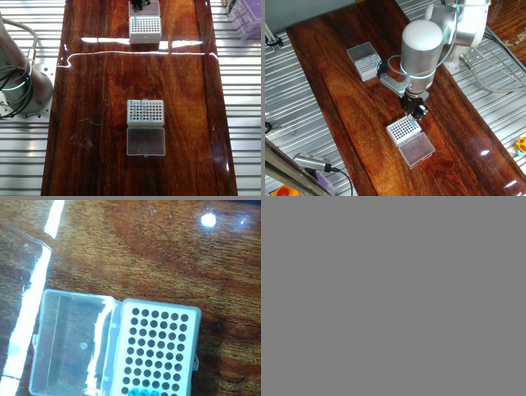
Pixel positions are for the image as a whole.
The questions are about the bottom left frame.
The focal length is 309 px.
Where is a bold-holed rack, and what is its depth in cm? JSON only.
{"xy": [154, 357], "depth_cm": 32.4}
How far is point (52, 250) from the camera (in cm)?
39.2
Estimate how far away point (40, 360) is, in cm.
37.7
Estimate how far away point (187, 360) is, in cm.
32.2
